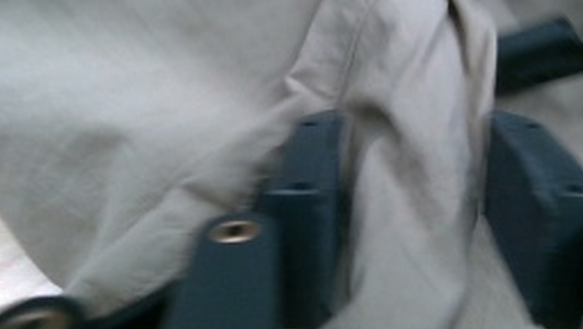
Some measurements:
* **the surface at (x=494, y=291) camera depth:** 6 in
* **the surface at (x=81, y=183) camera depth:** 6 in
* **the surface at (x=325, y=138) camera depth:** 4 in
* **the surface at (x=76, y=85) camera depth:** 7 in
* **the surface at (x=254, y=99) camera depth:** 7 in
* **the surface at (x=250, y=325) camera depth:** 2 in
